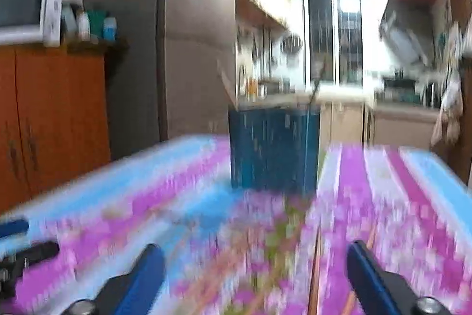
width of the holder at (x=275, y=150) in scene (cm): 14.1
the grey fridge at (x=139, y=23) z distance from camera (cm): 100.7
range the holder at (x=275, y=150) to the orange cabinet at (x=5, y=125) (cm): 82.9
